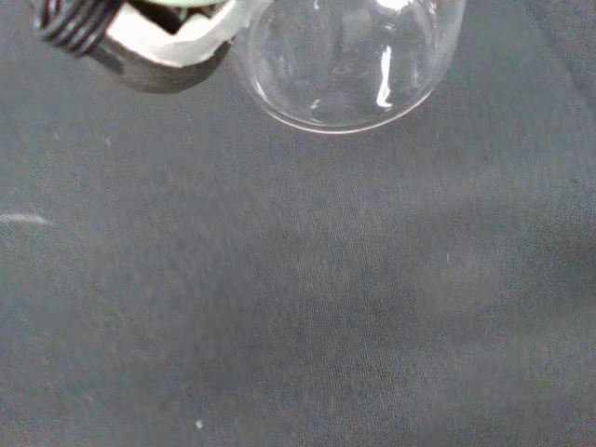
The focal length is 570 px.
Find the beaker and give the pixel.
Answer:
(348, 61)

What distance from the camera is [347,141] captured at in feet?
0.743

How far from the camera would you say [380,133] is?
0.743 ft
